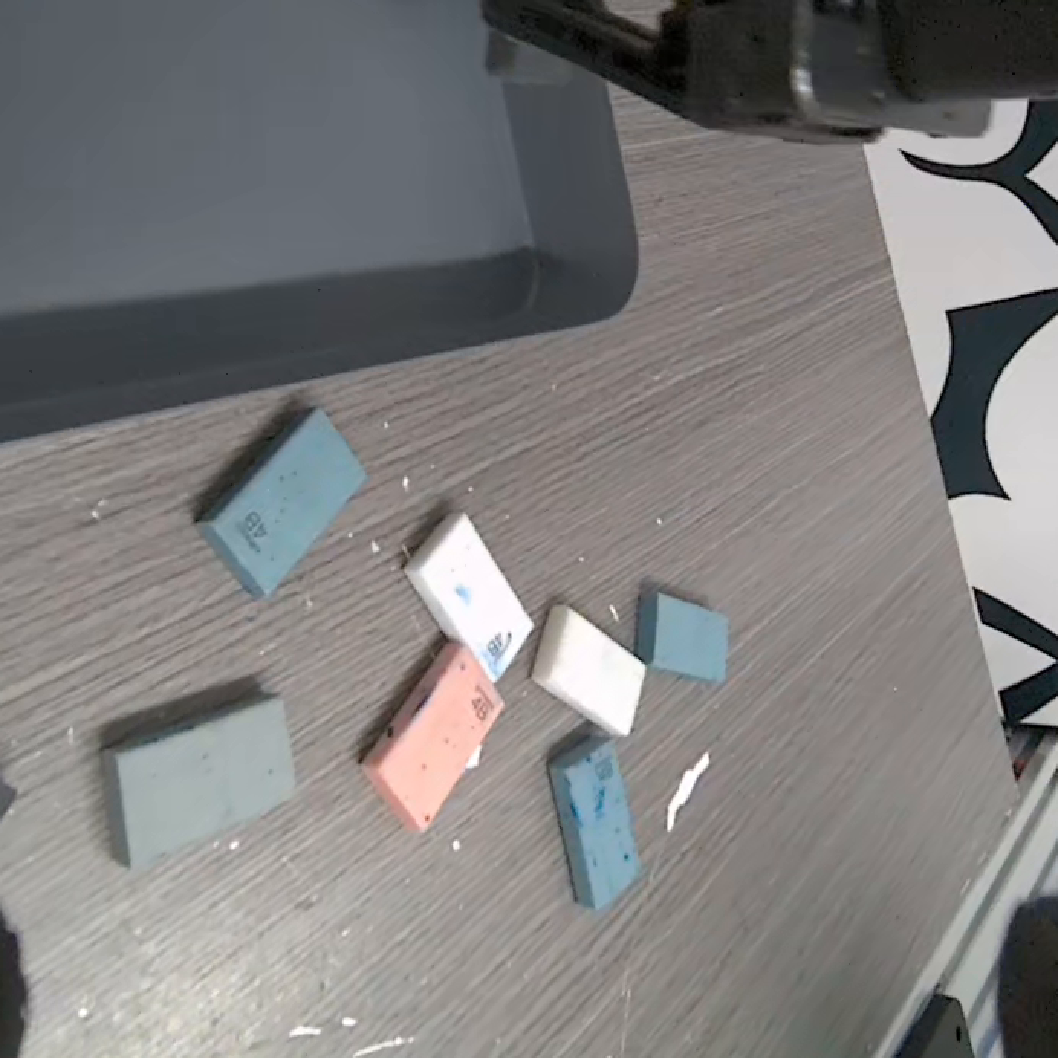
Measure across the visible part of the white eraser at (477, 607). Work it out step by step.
Physical size ~ 4.8 cm
Opposite edges: (430, 535), (512, 659)
Apparent size = sqrt((512 - 430)**2 + (659 - 535)**2) = 149 px
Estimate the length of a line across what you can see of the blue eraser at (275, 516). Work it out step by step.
Physical size ~ 4.6 cm
Opposite edges: (227, 565), (346, 446)
Apparent size = sqrt((346 - 227)**2 + (565 - 446)**2) = 168 px
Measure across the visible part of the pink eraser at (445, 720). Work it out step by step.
Physical size ~ 4.6 cm
Opposite edges: (390, 805), (480, 667)
Apparent size = sqrt((480 - 390)**2 + (805 - 667)**2) = 165 px
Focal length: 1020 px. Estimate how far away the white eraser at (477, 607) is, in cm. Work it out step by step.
Distance = focal length * physical size / apparent size = 1020 * 4.8 / 149 = 32.9 cm
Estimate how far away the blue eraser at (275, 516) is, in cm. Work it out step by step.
Distance = focal length * physical size / apparent size = 1020 * 4.6 / 168 = 27.9 cm
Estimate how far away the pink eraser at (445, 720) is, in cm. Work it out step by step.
Distance = focal length * physical size / apparent size = 1020 * 4.6 / 165 = 28.4 cm
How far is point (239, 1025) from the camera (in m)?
0.254
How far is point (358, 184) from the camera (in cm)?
31.7
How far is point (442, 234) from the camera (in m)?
0.340
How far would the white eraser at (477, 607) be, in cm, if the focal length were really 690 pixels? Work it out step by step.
Distance = focal length * physical size / apparent size = 690 * 4.8 / 149 = 22.2 cm
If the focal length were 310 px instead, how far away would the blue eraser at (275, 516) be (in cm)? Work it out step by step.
Distance = focal length * physical size / apparent size = 310 * 4.6 / 168 = 8.5 cm
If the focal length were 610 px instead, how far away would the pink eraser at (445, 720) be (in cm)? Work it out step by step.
Distance = focal length * physical size / apparent size = 610 * 4.6 / 165 = 17.0 cm
